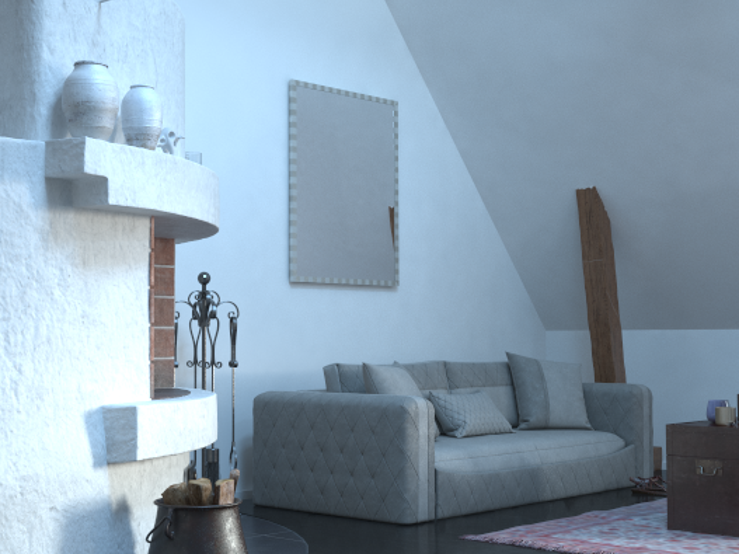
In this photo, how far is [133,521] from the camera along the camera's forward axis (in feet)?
15.2

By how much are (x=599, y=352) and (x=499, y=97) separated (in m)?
1.79

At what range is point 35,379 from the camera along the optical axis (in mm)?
4242

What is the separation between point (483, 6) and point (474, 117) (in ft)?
2.82

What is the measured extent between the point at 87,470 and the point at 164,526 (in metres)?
0.34

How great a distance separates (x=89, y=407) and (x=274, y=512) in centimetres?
214

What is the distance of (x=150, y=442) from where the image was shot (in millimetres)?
4526

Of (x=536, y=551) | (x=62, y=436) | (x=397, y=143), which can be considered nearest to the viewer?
(x=62, y=436)

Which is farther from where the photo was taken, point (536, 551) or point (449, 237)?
point (449, 237)

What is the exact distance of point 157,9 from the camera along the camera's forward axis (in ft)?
16.3

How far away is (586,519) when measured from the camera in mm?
6172

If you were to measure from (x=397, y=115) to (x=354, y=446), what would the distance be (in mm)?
2627

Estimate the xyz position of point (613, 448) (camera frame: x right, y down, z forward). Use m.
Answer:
(1.45, 1.02, 7.49)

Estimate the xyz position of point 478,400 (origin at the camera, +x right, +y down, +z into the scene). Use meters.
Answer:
(0.63, 0.71, 7.19)

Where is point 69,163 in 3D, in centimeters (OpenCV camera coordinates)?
(-104, -40, 428)

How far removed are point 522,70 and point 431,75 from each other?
67 cm

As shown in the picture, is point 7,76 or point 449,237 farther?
point 449,237

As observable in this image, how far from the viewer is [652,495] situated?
7160mm

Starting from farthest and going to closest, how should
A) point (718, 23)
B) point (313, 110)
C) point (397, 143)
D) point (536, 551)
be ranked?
point (397, 143) > point (313, 110) > point (718, 23) > point (536, 551)

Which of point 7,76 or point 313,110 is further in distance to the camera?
point 313,110

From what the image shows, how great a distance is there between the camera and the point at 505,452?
22.0 feet

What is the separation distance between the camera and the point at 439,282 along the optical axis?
832 centimetres

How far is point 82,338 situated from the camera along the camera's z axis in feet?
14.5
